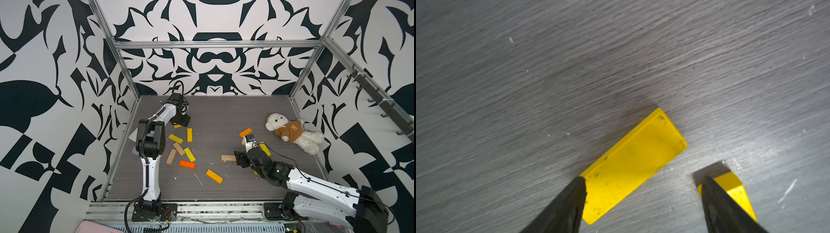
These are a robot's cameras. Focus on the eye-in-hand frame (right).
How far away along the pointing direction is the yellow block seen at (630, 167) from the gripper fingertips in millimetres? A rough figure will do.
11 mm
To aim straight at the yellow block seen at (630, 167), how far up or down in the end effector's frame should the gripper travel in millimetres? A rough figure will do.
up by 3 mm
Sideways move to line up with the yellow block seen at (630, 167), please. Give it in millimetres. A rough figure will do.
left by 6 mm
